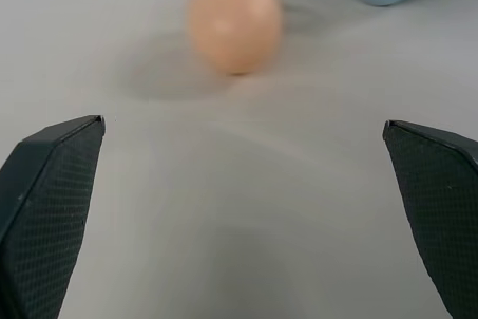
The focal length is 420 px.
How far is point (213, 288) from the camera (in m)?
0.103
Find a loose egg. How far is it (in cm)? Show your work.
Position in the image: (235, 18)
Edge pixels: (186, 20), (282, 20)
Size in the image = 282 - 186 = 96 px
Physical size ≈ 3.9 cm
Distance = focal length × physical size / size in the image = 420 × 3.9 / 96 = 17.1 cm
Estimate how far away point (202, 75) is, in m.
0.179
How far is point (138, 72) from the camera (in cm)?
18.4
